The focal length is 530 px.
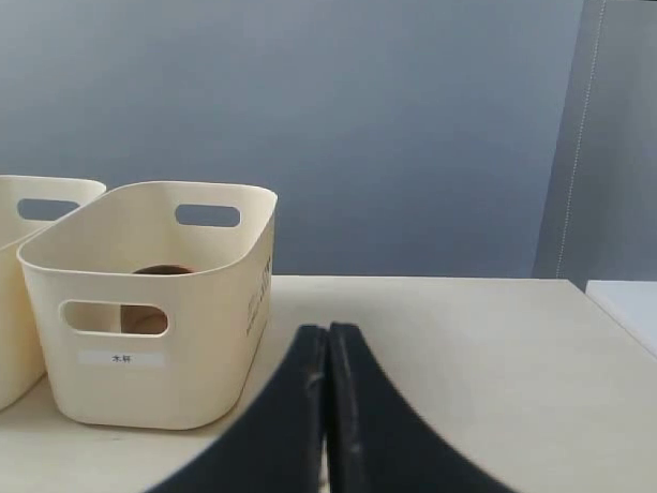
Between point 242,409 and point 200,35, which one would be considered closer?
point 242,409

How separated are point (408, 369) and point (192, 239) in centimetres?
28.6

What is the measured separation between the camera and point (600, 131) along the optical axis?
92.0cm

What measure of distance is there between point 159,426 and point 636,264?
3.082 ft

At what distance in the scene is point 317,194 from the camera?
0.971 m

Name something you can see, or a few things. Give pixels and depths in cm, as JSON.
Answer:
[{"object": "handle cutout", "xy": [140, 318], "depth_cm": 50.6}]

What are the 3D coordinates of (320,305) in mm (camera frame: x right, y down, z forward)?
(-9, 71, 634)

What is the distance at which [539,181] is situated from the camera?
969 millimetres

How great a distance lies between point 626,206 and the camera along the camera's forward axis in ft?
3.195

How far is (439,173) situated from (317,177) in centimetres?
22.3

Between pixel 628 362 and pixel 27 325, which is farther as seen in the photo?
pixel 628 362

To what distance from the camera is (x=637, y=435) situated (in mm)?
445

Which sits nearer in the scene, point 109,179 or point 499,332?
point 499,332

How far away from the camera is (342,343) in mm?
106

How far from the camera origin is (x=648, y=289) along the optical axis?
2.233 feet

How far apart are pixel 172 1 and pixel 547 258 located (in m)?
0.813

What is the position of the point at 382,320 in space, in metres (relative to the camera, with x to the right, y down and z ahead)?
(0.061, 0.085, 0.607)

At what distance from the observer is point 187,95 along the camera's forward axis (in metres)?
0.900
